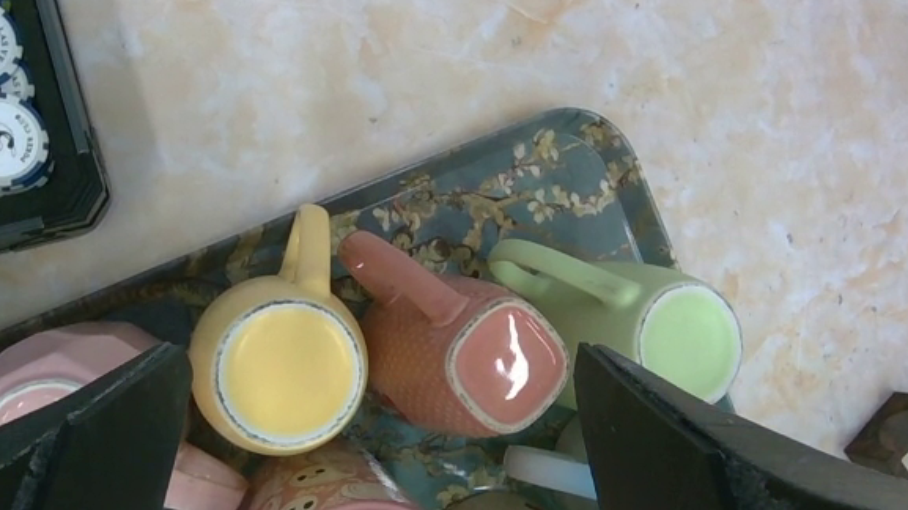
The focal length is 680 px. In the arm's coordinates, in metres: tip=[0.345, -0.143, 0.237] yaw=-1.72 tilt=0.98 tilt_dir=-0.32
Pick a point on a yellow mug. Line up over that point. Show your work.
Yellow mug: at (277, 353)
Spot straight below the gripper: (308, 351)
Error right in the picture: about -0.011 m
Error up in the picture: about -0.001 m
Picture right, in the arm's axes = (cos(yaw), sin(yaw)) = (cos(-1.72), sin(-1.72)) = (-0.149, -0.989)
Picture up, in the arm's axes = (-sin(yaw), cos(yaw)) = (0.989, -0.149)
Move = error right * picture right + error up * picture up = -0.011 * (-0.149, -0.989) + (-0.001) * (0.989, -0.149) = (0.001, 0.011) m
Target = tip + move = (0.345, -0.143) + (0.001, 0.011) = (0.346, -0.132) m
Length of the move = sqrt(0.001^2 + 0.011^2) = 0.011 m
Lined up already (within 0.02 m)? 0.011 < 0.02, so yes
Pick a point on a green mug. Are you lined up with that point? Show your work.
Green mug: at (639, 309)
Spot straight below the gripper: (308, 351)
Error right in the picture: about 0.144 m
Error up in the picture: about 0.018 m
Picture right, in the arm's axes = (cos(yaw), sin(yaw)) = (cos(-1.72), sin(-1.72)) = (-0.149, -0.989)
Picture up, in the arm's axes = (-sin(yaw), cos(yaw)) = (0.989, -0.149)
Move = error right * picture right + error up * picture up = 0.144 * (-0.149, -0.989) + 0.018 * (0.989, -0.149) = (-0.004, -0.145) m
Target = tip + move = (0.345, -0.143) + (-0.004, -0.145) = (0.341, -0.288) m
Length of the move = sqrt((-0.004)^2 + (-0.145)^2) = 0.145 m
Lined up (within 0.02 m)? 0.145 >= 0.02, so no
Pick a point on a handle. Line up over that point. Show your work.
Handle: at (384, 269)
Spot straight below the gripper: (308, 351)
Error right in the picture: about 0.038 m
Error up in the picture: about 0.034 m
Picture right, in the arm's axes = (cos(yaw), sin(yaw)) = (cos(-1.72), sin(-1.72)) = (-0.149, -0.989)
Picture up, in the arm's axes = (-sin(yaw), cos(yaw)) = (0.989, -0.149)
Move = error right * picture right + error up * picture up = 0.038 * (-0.149, -0.989) + 0.034 * (0.989, -0.149) = (0.028, -0.043) m
Target = tip + move = (0.345, -0.143) + (0.028, -0.043) = (0.373, -0.186) m
Length of the move = sqrt(0.028^2 + (-0.043)^2) = 0.051 m
Lined up already (within 0.02 m)? 0.051 >= 0.02, so no
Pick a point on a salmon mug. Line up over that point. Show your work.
Salmon mug: at (468, 353)
Spot straight below the gripper: (308, 351)
Error right in the picture: about 0.064 m
Error up in the picture: about -0.001 m
Picture right, in the arm's axes = (cos(yaw), sin(yaw)) = (cos(-1.72), sin(-1.72)) = (-0.149, -0.989)
Picture up, in the arm's axes = (-sin(yaw), cos(yaw)) = (0.989, -0.149)
Move = error right * picture right + error up * picture up = 0.064 * (-0.149, -0.989) + (-0.001) * (0.989, -0.149) = (-0.011, -0.063) m
Target = tip + move = (0.345, -0.143) + (-0.011, -0.063) = (0.334, -0.206) m
Length of the move = sqrt((-0.011)^2 + (-0.063)^2) = 0.064 m
Lined up already (within 0.02 m)? 0.064 >= 0.02, so no
